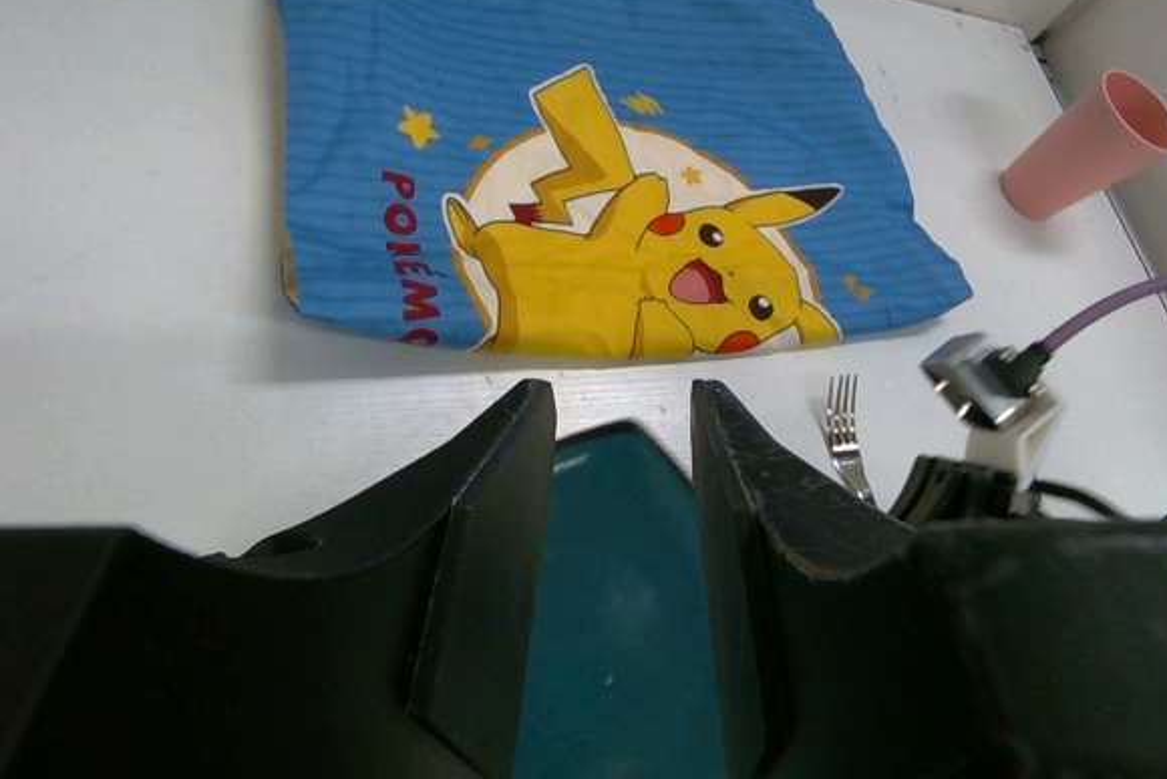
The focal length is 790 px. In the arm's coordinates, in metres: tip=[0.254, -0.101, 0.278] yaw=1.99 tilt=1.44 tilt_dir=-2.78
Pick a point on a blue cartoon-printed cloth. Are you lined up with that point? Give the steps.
Blue cartoon-printed cloth: pixel (588, 133)
Where the gripper would land, going straight down: (406, 618)
Error right in the picture ≈ 0.075 m
Error up in the picture ≈ 0.318 m
Picture right, in the arm's axes = (cos(yaw), sin(yaw)) = (cos(1.99), sin(1.99)) = (-0.407, 0.913)
Picture up, in the arm's axes = (-sin(yaw), cos(yaw)) = (-0.913, -0.407)
Move = error right × picture right + error up × picture up = 0.075 × (-0.407, 0.913) + 0.318 × (-0.913, -0.407) = (-0.321, -0.061) m
New position = tip + move = (0.254, -0.101) + (-0.321, -0.061) = (-0.067, -0.162) m
Distance to move = √((-0.321)² + (-0.061)²) = 0.327 m
Lined up (within 0.02 m)? 0.327 ≥ 0.02, so no
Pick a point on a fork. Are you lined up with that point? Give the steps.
Fork: pixel (842, 387)
Where the gripper would land, going straight down: (406, 618)
Error right in the picture ≈ 0.267 m
Error up in the picture ≈ 0.165 m
Picture right, in the arm's axes = (cos(yaw), sin(yaw)) = (cos(1.99), sin(1.99)) = (-0.407, 0.913)
Picture up, in the arm's axes = (-sin(yaw), cos(yaw)) = (-0.913, -0.407)
Move = error right × picture right + error up × picture up = 0.267 × (-0.407, 0.913) + 0.165 × (-0.913, -0.407) = (-0.259, 0.177) m
New position = tip + move = (0.254, -0.101) + (-0.259, 0.177) = (-0.005, 0.076) m
Distance to move = √((-0.259)² + 0.177²) = 0.314 m
Lined up (within 0.02 m)? 0.314 ≥ 0.02, so no
